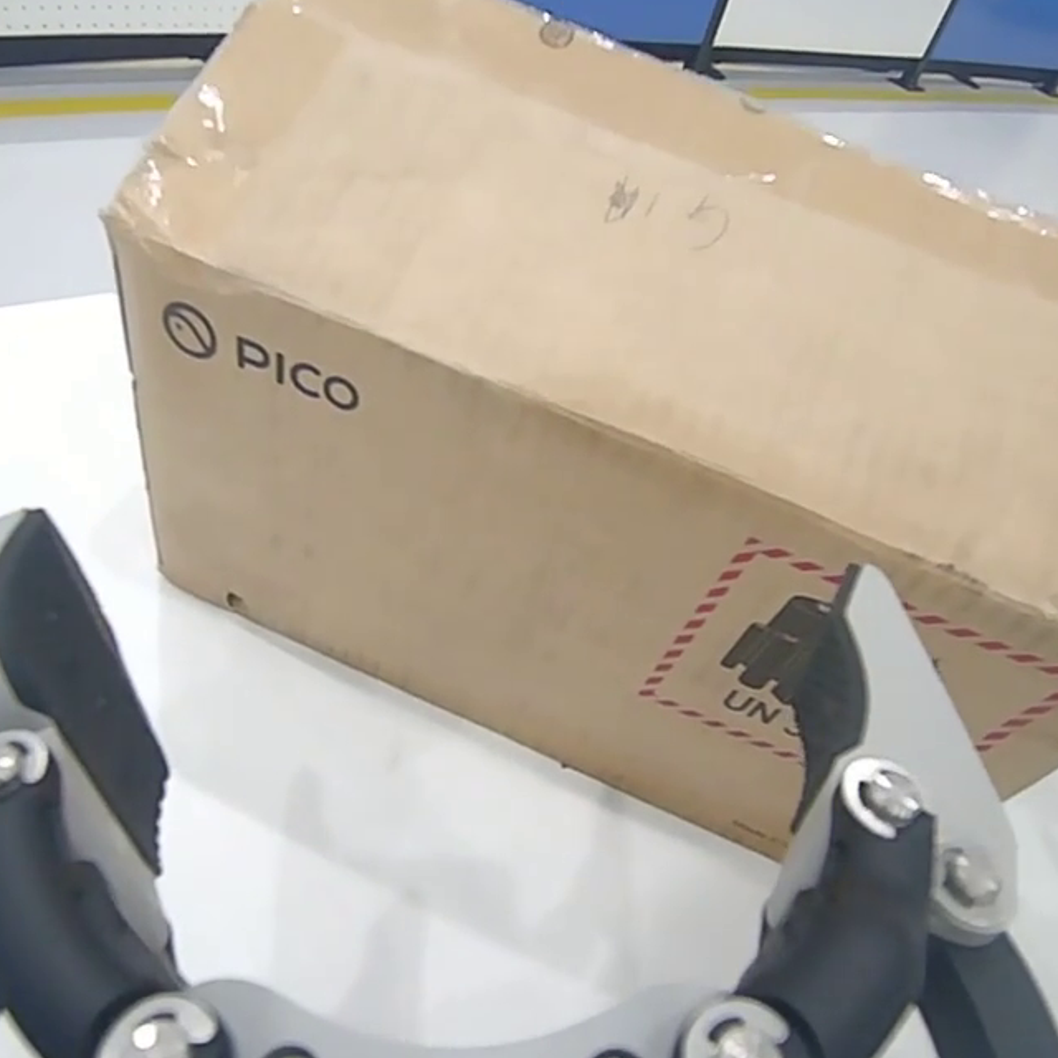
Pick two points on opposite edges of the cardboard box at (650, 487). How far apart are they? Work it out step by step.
True size ≈ 22.9 cm
Endpoints: (554, 756), (782, 119)
Apparent size = √((782 - 554)² + (756 - 119)²) = 677 px
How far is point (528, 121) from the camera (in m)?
0.23
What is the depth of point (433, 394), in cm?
20.6
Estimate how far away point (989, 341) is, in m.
0.21
